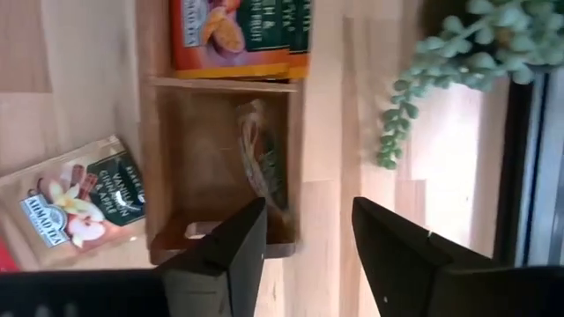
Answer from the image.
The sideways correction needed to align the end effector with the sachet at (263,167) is 2.3 cm left.
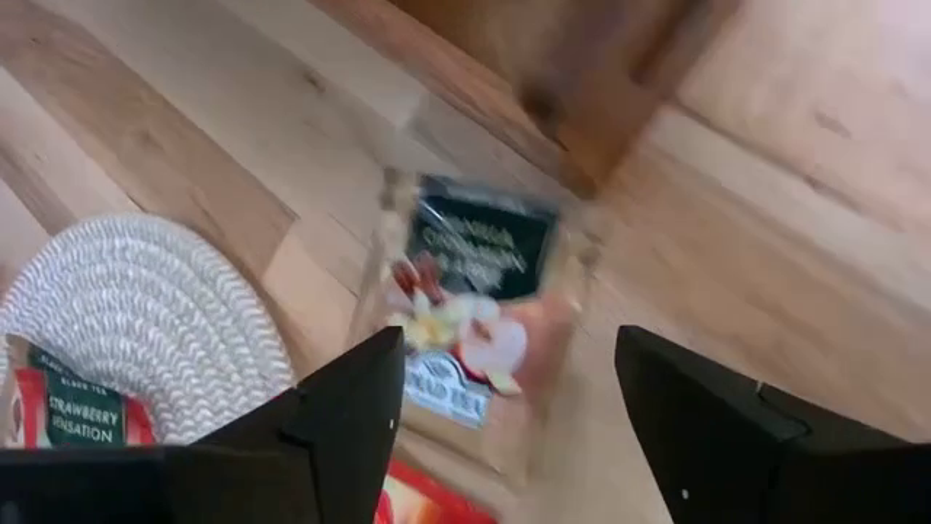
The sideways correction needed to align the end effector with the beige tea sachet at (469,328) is 1.2 cm left.
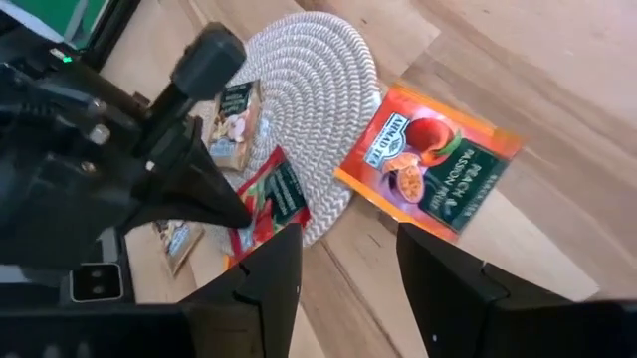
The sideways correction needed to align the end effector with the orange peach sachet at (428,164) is 4.4 cm right.
